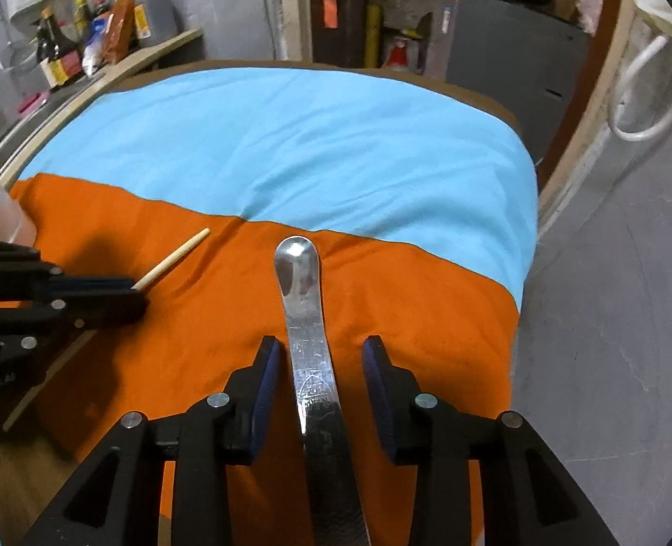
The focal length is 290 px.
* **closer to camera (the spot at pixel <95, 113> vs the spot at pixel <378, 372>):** spot at pixel <378, 372>
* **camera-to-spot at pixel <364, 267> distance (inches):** 6
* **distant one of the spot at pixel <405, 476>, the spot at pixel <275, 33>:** spot at pixel <275, 33>
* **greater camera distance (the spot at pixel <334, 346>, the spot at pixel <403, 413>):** spot at pixel <334, 346>
